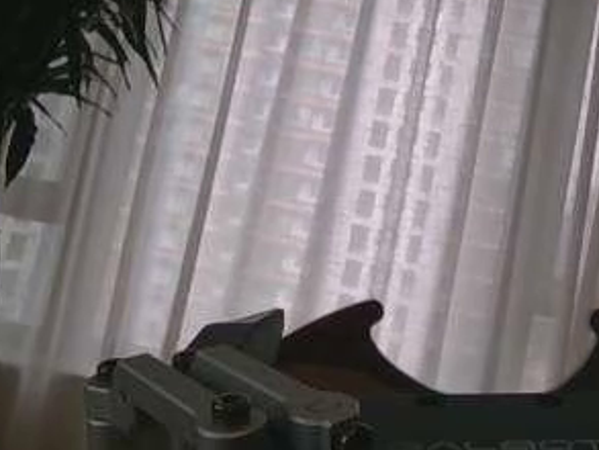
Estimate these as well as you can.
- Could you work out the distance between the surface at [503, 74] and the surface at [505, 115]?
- 12.9 cm
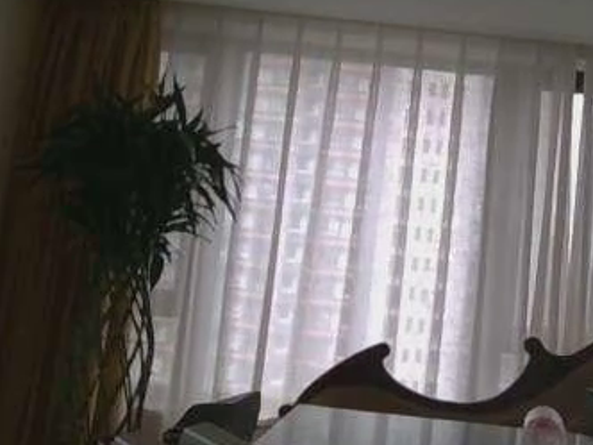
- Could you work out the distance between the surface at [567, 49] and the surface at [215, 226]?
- 181.1 cm
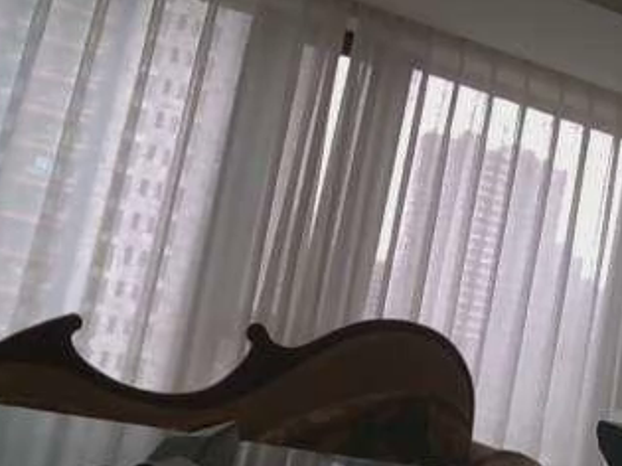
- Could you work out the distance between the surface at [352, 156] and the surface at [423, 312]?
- 71.5 cm
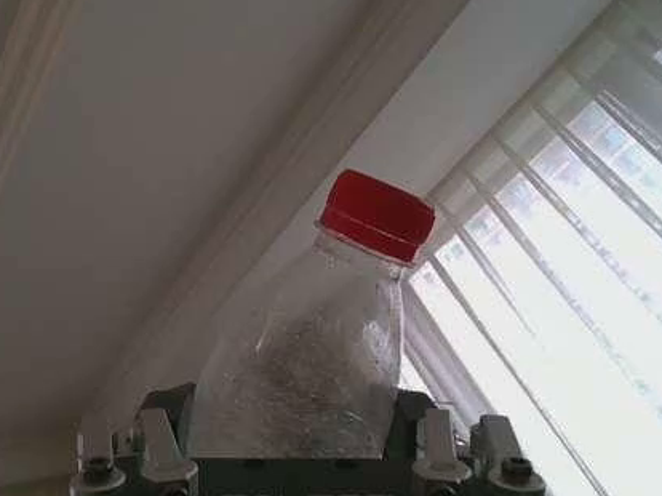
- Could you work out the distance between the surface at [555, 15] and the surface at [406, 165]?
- 70.8 cm
